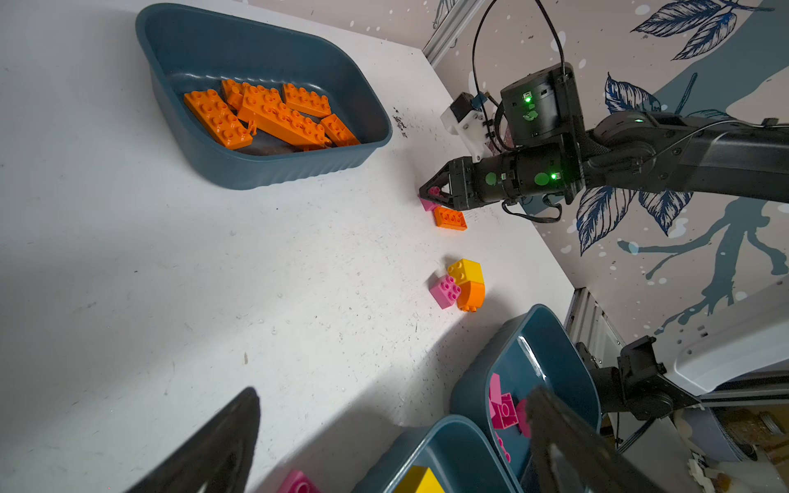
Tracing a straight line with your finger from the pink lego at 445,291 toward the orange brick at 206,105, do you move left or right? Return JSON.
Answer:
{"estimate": "left"}
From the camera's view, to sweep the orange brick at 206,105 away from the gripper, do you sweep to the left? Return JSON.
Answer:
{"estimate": "yes"}
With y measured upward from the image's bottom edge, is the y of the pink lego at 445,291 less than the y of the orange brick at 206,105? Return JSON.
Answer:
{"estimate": "yes"}
